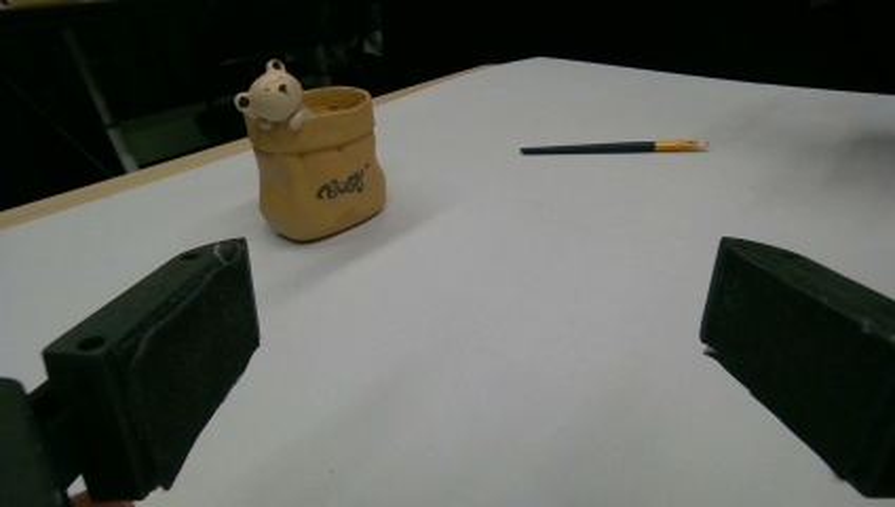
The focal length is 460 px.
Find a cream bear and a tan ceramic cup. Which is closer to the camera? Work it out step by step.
Cream bear: at (271, 100), depth ≈ 23.8 cm
Tan ceramic cup: at (321, 176), depth ≈ 27.3 cm
Compare the depths: 23.8 < 27.3
Closer to the camera: cream bear
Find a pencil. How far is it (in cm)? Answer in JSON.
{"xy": [676, 144], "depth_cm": 37.7}
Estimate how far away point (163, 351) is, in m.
0.065
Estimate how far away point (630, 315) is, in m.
0.222
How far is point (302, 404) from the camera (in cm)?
18.9
